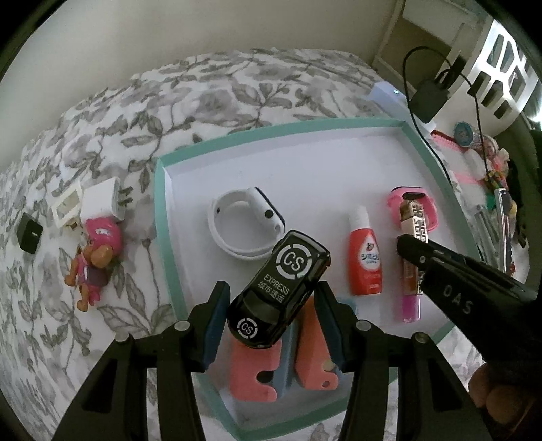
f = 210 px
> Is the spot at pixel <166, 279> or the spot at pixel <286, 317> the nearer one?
The spot at pixel <286, 317>.
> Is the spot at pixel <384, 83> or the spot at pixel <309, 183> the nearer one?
The spot at pixel <309, 183>.
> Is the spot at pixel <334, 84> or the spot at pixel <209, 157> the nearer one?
The spot at pixel <209, 157>.
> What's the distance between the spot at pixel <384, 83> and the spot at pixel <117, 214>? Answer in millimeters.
About 399 millimeters.
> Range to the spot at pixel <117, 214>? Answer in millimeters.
About 150 millimeters.
